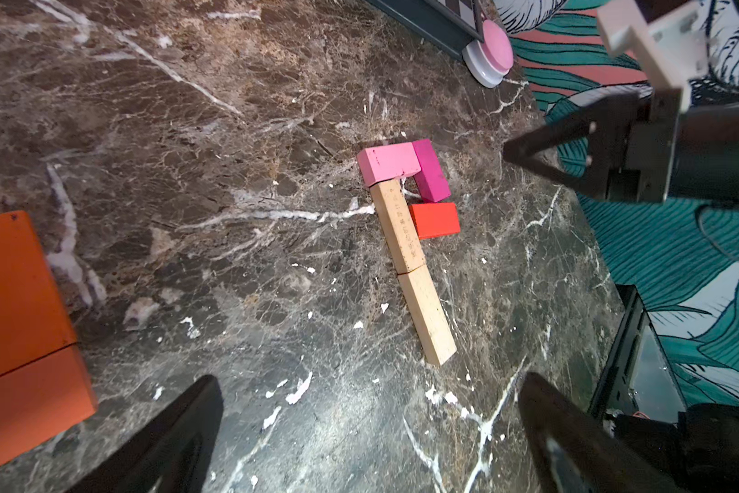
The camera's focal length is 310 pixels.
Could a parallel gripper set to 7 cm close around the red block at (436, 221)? yep
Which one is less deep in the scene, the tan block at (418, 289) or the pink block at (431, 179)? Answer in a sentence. The tan block is nearer the lens.
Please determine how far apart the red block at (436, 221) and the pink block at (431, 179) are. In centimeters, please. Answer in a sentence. The distance is about 3.9 cm.
